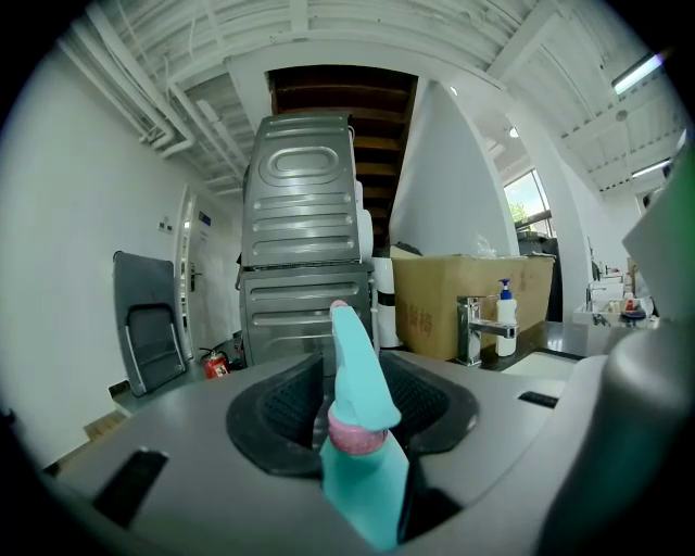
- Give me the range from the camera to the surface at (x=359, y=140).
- 1347 mm
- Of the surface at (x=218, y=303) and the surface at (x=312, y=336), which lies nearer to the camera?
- the surface at (x=312, y=336)
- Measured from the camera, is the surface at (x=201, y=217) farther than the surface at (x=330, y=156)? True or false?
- true
